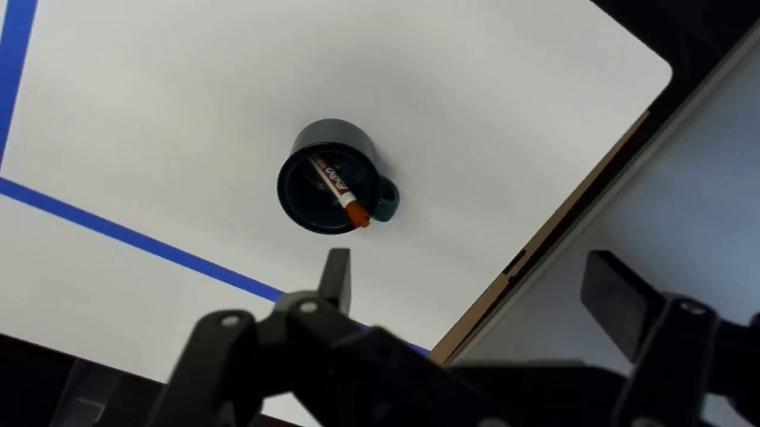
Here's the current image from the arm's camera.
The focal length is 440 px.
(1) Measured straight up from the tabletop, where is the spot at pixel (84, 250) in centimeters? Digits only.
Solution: 0.0
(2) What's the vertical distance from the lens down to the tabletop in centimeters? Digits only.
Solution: 47.6
